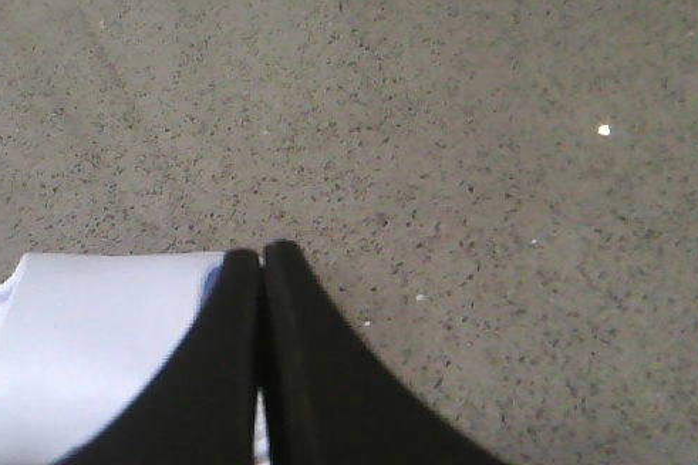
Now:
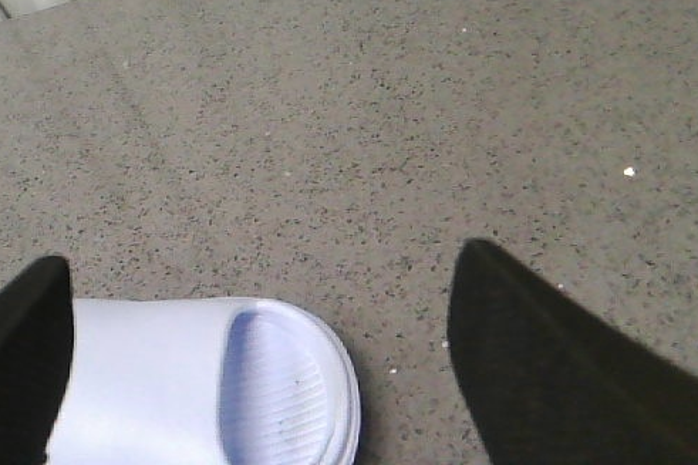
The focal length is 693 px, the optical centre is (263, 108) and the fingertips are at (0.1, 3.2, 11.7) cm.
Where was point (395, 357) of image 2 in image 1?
[370, 310]
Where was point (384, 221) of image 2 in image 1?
[361, 178]
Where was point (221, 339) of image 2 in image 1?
[195, 292]
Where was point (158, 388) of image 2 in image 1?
[132, 340]
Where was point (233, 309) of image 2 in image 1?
[209, 263]
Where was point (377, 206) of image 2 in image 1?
[354, 164]
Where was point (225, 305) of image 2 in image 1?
[200, 259]
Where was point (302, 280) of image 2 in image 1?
[277, 236]
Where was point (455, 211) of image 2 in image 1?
[431, 168]
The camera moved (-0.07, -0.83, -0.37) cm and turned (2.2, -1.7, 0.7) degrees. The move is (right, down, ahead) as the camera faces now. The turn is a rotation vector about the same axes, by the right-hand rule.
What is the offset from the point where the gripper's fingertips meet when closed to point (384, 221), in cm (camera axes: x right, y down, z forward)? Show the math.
In image 1: (361, 178)
Lens distortion: small, but there's too little parallax to triangulate reliably
Depth by eye ≈ 34.7 cm
Right of the camera = (x - centre x) · depth / focal length = (384 - 263) · 34.7 / 693 = 6.1 cm
Down from the camera = (y - centre y) · depth / focal length = (221 - 108) · 34.7 / 693 = 5.7 cm
From the fingertips = (right, down, depth) - fingertips = (6.1, 5.7, 34.7) - (0.1, 3.2, 11.7) = (6.0, 2.5, 23.0) cm
Is that point where the fingertips would close? no
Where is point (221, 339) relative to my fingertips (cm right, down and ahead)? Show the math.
In image 1: (195, 292)
Lens distortion: small
Without the rotation = (195, 292) rotated by (-2.2, 1.7, -0.7) degrees = (218, 321)
Disparity in y = 321 - 339 = -18 px
Pixels from centre = 321 - 108 = 213 px
Depth = (focal length · move down - pixels from centre · move ahead) / disparity = (693 · (-0.83) - 213 · (-0.37)) / (-18) = (-575.19 - (-78.81)) / (-18) = -496.38 / (-18) = 27.6 cm
Right of the camera = (x - centre x) · depth / focal length = (221 - 263) · 27.6 / 693 = -1.7 cm
Down from the camera = (y - centre y) · depth / focal length = (339 - 108) · 27.6 / 693 = 9.2 cm
From the fingertips = (right, down, depth) - fingertips = (-1.7, 9.2, 27.6) - (0.1, 3.2, 11.7) = (-1.8, 6.0, 15.9) cm
Is that point where the fingertips would close? no
